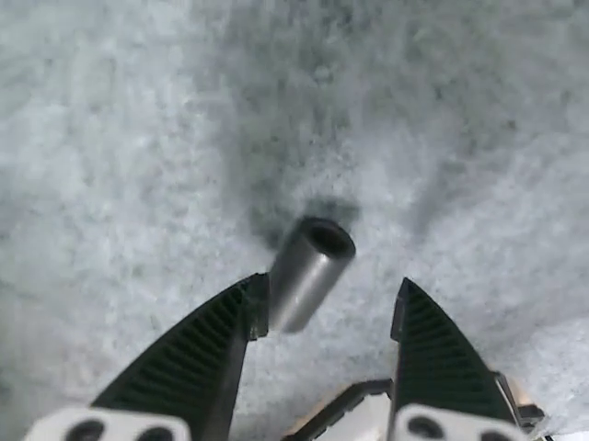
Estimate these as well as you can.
(1) whether pixel (456,98) is farther from the viewer than pixel (200,276)
Options: Yes | No
Solution: No
(2) i need the depth for pixel (105,231)
Options: 1.2in | 2.4in | 4.6in
Solution: 4.6in
(3) Distance between pixel (105,231) and pixel (200,276) please
Options: 1.2in | 2.0in | 3.2in
Solution: 1.2in
(4) Pixel (402,148) — depth?
Options: 4.5in | 3.2in
Solution: 4.5in
